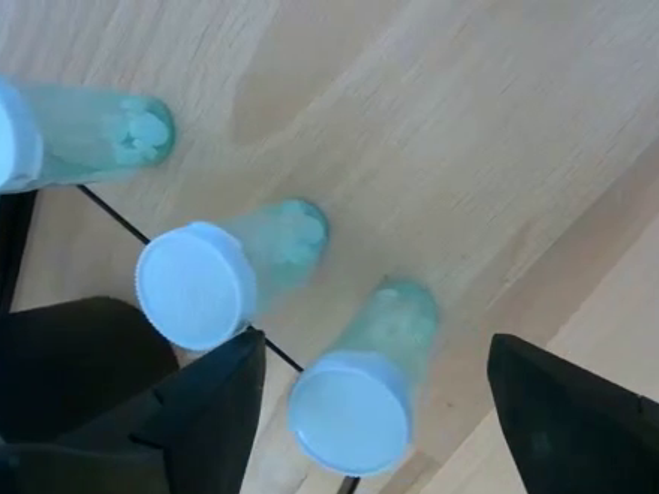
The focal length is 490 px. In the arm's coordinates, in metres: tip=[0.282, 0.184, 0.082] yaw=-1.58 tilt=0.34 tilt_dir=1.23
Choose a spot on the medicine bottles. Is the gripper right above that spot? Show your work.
Medicine bottles: pixel (354, 392)
Where the gripper would land: (380, 358)
Gap right in the picture ≈ -0.001 m
Gap up in the picture ≈ 0.000 m
Picture right, in the arm's axes = (cos(yaw), sin(yaw)) = (cos(-1.58), sin(-1.58)) = (-0.009, -1.000)
Picture up, in the arm's axes = (-sin(yaw), cos(yaw)) = (1.000, -0.009)
Move = gap right × picture right + gap up × picture up = -0.001 × (-0.009, -1.000) + 0.000 × (1.000, -0.009) = (0.000, 0.001) m
Goal = tip + move = (0.282, 0.184) + (0.000, 0.001) = (0.282, 0.185) m
Distance to move = √(0.000² + 0.001²) = 0.001 m
Lined up (within 0.02 m)? 0.001 < 0.02, so yes
